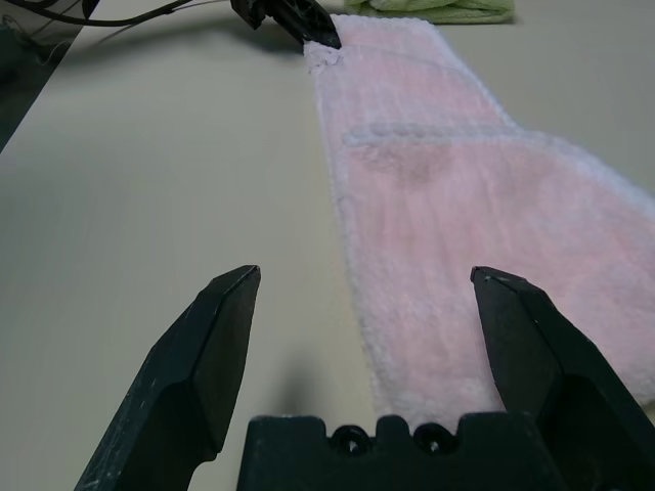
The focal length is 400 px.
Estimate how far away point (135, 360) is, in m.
0.15
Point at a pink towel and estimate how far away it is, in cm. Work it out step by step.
Position in the image: (446, 189)
Edge pixels: (344, 238), (627, 183)
Size in the image = sqrt((627 - 344)^2 + (238 - 183)^2) = 288 px
True size ≈ 13.4 cm
Depth = focal length * true size / size in the image = 400 * 13.4 / 288 = 18.6 cm
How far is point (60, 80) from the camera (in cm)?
30.9
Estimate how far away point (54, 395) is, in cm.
14.4
